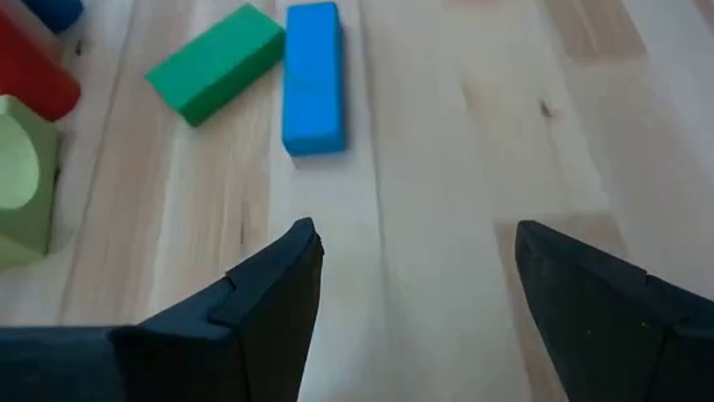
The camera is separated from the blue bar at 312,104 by 17.6 cm.
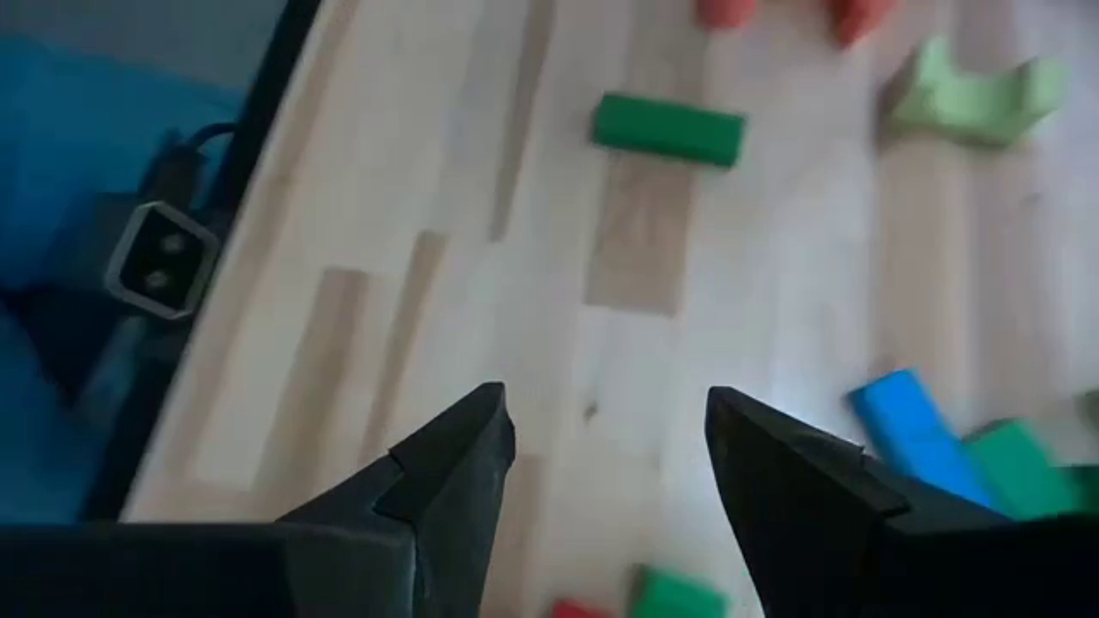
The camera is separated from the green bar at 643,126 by 27.9 cm.
